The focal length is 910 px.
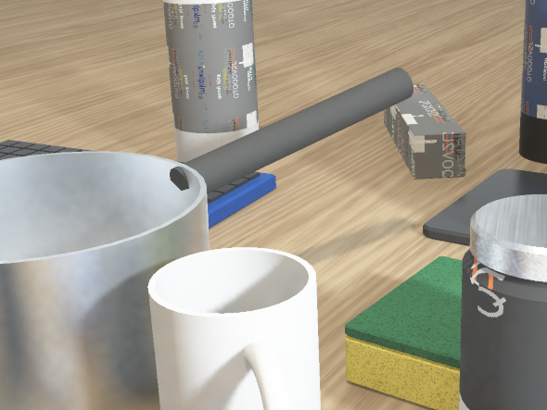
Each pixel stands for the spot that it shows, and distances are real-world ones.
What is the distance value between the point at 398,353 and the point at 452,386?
0.101ft

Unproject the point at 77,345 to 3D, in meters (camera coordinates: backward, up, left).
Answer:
(-0.410, -0.063, 0.087)

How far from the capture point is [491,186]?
2.360ft

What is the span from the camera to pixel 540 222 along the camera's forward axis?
0.37 metres

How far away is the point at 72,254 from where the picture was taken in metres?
0.40

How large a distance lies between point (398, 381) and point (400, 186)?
33.0cm

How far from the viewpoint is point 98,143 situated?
3.035ft

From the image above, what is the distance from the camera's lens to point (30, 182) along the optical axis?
54.8cm

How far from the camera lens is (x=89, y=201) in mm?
556

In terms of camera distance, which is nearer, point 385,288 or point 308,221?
point 385,288

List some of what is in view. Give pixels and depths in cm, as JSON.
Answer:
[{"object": "pot", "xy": [95, 301], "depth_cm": 40.7}, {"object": "box", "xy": [426, 136], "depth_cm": 75.8}, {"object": "mug", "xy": [224, 362], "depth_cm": 35.5}]

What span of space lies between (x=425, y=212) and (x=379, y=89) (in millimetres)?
152

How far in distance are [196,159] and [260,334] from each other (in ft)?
0.61

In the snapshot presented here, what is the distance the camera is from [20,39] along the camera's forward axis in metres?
1.60

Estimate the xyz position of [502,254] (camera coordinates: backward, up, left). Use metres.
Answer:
(-0.351, -0.019, -0.088)

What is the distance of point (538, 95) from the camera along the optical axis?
78.1cm
